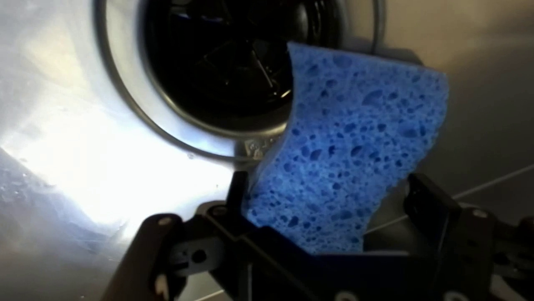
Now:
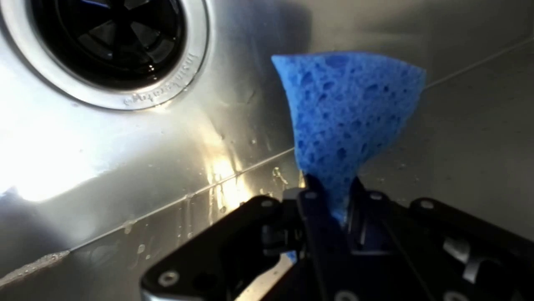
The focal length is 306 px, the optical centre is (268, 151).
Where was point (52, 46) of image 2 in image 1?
[167, 84]
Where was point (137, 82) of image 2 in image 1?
[261, 119]
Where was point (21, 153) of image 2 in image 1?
[129, 208]
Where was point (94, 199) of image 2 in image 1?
hidden
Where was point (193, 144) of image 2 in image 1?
hidden
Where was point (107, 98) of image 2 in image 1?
[230, 144]
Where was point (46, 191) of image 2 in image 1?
hidden
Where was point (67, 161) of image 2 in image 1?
hidden
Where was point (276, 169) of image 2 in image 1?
hidden
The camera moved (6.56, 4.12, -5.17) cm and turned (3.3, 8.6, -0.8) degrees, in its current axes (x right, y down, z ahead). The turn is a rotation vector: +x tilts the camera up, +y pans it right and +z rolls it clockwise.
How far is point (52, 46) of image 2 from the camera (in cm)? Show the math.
In image 1: (167, 84)
Lens distortion: small
Without the rotation = (167, 84) rotated by (-3.3, -8.6, 0.8) degrees = (115, 97)
Disparity in x = 115 − 52 = 63 px
Pixels from centre = 115 − 268 = -153 px
Depth = (focal length × move right − pixels from centre × move ahead) / disparity = (306 × 6.56 − (-153) × (-5.17)) / 63 = (2007.36 − 791.01) / 63 = 1216.35 / 63 = 19.3 cm
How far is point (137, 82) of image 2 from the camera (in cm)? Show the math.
In image 1: (261, 119)
Lens distortion: small
Without the rotation = (261, 119) rotated by (-3.3, -8.6, 0.8) degrees = (215, 136)
Disparity in x = 215 − 137 = 78 px
Pixels from centre = 215 − 268 = -53 px
Depth = (focal length × move right − pixels from centre × move ahead) / disparity = (306 × 6.56 − (-53) × (-5.17)) / 78 = (2007.36 − 274.01) / 78 = 1733.35 / 78 = 22.2 cm
